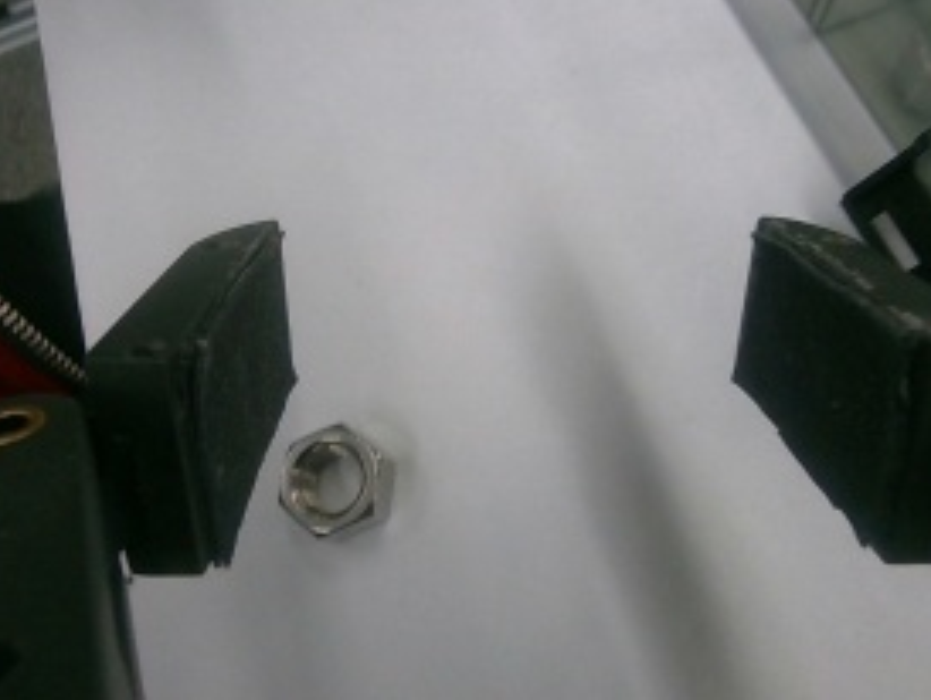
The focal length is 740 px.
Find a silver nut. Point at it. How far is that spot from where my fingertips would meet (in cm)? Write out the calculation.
Where the fingertips would meet: at (522, 334), depth: about 11.2 cm
Silver nut: at (338, 477), depth: about 15.8 cm
Forward = object depth - fingertip depth = 15.8 - 11.2 = 4.6 cm
Right of the fingertips: about -3.6 cm
Down from the fingertips: about 3.3 cm
Straight-line distance = sqrt(forward^2 + right^2 + down^2) = sqrt(4.6^2 + (-3.6)^2 + 3.3^2) = 6.7 cm
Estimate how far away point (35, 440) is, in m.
0.068
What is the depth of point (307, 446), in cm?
14.9
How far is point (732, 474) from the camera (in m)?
0.148
